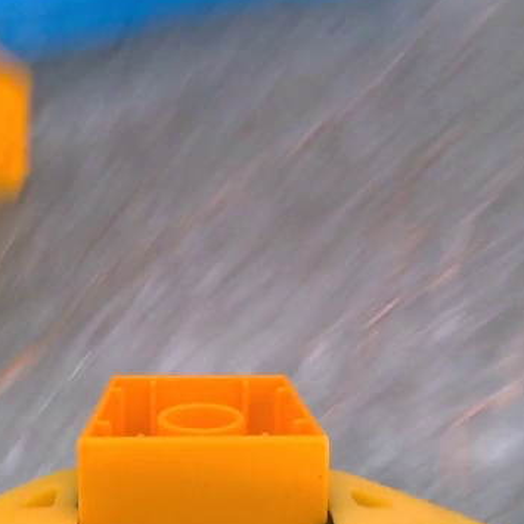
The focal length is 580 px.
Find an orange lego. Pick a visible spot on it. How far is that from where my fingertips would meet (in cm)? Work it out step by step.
Where the fingertips would meet: at (203, 502), depth ~ 9.4 cm
Orange lego: at (204, 501), depth ~ 7.4 cm
Forward = object depth - fingertip depth = 7.4 - 9.4 = -2.0 cm
Right of the fingertips ~ 0.0 cm
Down from the fingertips ~ -0.7 cm
Total distance = sqrt(forward**2 + right**2 + down**2) = sqrt((-2.0)**2 + 0.0**2 + (-0.7)**2) = 2.1 cm
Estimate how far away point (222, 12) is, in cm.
29.1
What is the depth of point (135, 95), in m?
0.272
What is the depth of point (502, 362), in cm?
29.0
